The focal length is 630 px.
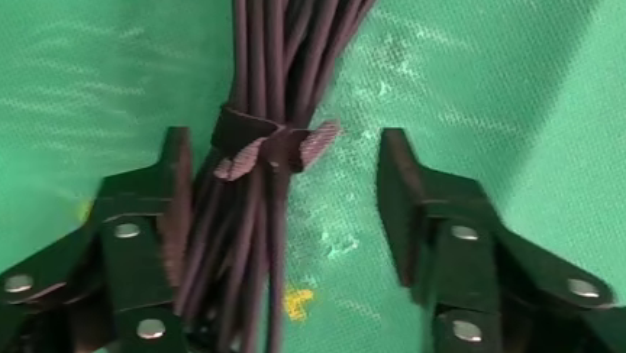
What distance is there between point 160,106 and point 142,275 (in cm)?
7.6

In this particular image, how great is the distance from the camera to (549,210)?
0.194m

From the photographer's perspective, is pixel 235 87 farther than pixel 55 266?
Yes

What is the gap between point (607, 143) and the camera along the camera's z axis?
19.0cm

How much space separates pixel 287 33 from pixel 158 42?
0.038 m

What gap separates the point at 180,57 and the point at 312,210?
0.058m

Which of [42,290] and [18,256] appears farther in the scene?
[18,256]

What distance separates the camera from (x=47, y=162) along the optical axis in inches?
6.70

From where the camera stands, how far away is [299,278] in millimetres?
190

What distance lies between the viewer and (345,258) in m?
0.190

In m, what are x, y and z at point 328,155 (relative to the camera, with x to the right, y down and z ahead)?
(0.004, -0.006, 0.180)

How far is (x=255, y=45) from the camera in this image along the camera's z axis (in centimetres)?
14.9

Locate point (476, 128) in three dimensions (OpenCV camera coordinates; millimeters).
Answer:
(46, -14, 183)

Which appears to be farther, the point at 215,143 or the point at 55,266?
the point at 215,143

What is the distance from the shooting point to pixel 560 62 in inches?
7.13

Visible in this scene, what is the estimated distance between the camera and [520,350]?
120 millimetres

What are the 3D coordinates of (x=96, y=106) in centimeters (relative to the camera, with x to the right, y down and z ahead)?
(-6.0, -1.9, 16.8)

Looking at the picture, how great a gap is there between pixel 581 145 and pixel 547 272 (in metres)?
0.087

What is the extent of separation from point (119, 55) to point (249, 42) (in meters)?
0.040

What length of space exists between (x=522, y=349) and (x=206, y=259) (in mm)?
77

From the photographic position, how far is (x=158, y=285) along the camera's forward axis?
10.2 centimetres
